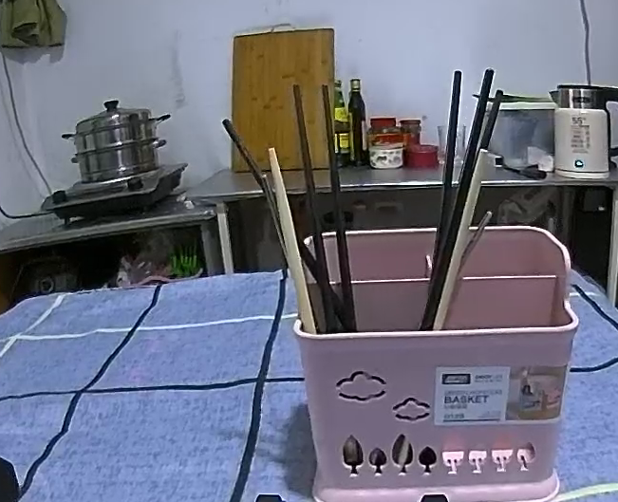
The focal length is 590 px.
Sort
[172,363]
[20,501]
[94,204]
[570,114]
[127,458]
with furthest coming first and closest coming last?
[94,204] > [570,114] > [172,363] > [127,458] > [20,501]

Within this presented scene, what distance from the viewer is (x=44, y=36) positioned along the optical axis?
1.694 meters

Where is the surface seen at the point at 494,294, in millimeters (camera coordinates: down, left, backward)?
(22, -102, -313)

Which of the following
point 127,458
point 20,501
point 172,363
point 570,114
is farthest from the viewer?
point 570,114

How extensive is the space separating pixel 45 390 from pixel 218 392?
180 millimetres

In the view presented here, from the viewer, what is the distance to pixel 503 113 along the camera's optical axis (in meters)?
1.542

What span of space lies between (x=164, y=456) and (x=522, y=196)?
4.538 feet

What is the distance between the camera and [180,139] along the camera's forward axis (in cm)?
182.5

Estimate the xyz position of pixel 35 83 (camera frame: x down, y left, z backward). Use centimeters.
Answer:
(-60.6, 91.7, -178.2)

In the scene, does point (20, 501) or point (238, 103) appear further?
point (238, 103)

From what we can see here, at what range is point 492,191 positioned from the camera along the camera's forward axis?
1612 mm

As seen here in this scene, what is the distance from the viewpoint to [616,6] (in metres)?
1.614

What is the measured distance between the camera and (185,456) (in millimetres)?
375

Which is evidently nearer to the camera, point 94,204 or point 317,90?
point 94,204

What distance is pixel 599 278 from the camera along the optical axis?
152.4 cm

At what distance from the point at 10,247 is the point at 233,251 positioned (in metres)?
0.601

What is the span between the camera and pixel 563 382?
10.90 inches

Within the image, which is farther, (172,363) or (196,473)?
(172,363)

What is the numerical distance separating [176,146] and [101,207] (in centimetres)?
46.0

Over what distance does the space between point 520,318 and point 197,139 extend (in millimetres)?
1627

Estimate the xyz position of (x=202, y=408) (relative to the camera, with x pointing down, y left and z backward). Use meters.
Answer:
(0.120, 0.083, -0.437)

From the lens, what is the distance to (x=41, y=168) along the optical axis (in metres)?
1.835

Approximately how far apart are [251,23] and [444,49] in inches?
23.29
